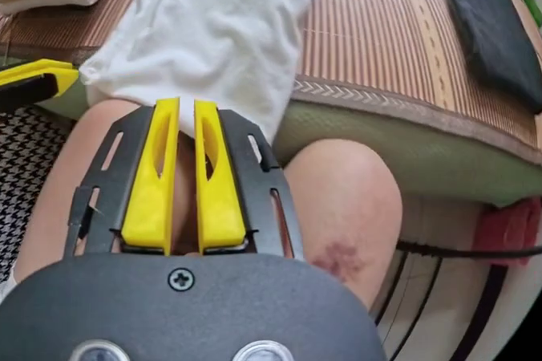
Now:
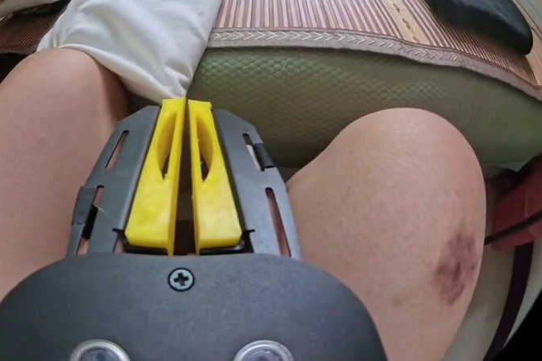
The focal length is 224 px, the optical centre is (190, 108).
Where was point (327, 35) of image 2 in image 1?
[375, 97]
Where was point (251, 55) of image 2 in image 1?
[309, 110]
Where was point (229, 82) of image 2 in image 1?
[286, 130]
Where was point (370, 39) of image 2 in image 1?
[409, 105]
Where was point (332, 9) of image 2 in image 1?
[384, 63]
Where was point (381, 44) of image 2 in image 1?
[416, 111]
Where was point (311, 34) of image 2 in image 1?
[362, 94]
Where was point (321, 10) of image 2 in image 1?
[374, 63]
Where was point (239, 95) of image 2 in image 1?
[292, 142]
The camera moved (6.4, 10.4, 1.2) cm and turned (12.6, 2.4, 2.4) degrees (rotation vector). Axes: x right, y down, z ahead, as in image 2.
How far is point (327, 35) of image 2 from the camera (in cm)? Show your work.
In image 1: (375, 97)
Lens distortion: too large to triangulate
Depth ~ 20.9 cm
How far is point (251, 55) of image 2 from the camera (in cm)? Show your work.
In image 1: (309, 110)
Lens distortion: too large to triangulate
Depth ~ 22.7 cm
